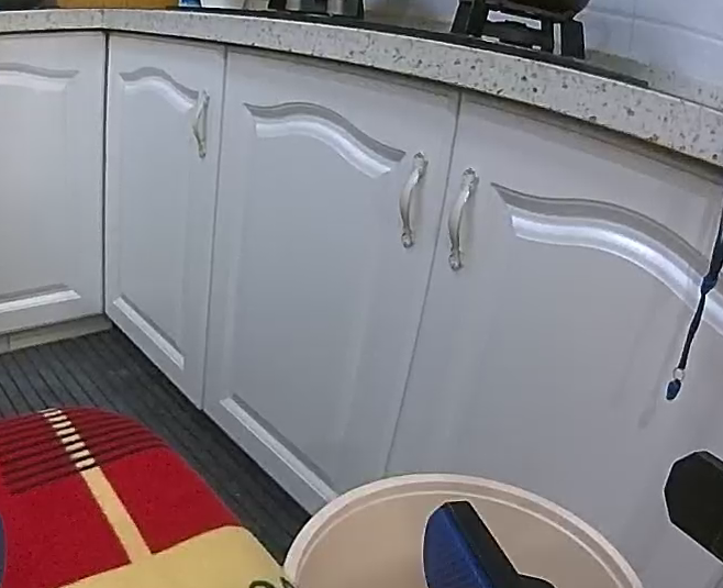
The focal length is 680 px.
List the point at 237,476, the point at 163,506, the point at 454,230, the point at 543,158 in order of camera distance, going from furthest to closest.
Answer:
1. the point at 237,476
2. the point at 454,230
3. the point at 543,158
4. the point at 163,506

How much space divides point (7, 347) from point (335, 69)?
102.5 centimetres

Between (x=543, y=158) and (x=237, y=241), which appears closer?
(x=543, y=158)

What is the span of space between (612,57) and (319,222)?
2.109ft

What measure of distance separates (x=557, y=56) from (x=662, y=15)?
485mm

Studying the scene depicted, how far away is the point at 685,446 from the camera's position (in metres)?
0.560

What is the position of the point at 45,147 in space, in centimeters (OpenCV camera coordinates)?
(-63.9, -31.5, 127.0)

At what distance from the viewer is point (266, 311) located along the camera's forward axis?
102.3cm

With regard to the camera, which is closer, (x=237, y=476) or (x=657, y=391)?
(x=657, y=391)

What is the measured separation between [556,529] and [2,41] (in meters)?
1.252

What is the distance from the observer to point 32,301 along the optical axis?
137.5cm

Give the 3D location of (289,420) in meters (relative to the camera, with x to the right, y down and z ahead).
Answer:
(-0.109, 0.194, 1.026)

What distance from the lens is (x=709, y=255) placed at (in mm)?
525

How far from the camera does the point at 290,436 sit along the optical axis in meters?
1.023

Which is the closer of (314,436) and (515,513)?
(515,513)

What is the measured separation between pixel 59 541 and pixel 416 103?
23.23 inches

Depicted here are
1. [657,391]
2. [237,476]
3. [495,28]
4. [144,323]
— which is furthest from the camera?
[144,323]

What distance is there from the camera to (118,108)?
1284mm

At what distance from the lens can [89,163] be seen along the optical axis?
1.356 metres

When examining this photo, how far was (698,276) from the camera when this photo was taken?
1.759ft

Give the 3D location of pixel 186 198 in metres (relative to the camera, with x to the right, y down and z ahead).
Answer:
(-0.301, -0.169, 1.144)

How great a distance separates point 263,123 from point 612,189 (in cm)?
53.4

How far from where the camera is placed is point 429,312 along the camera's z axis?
77.8cm
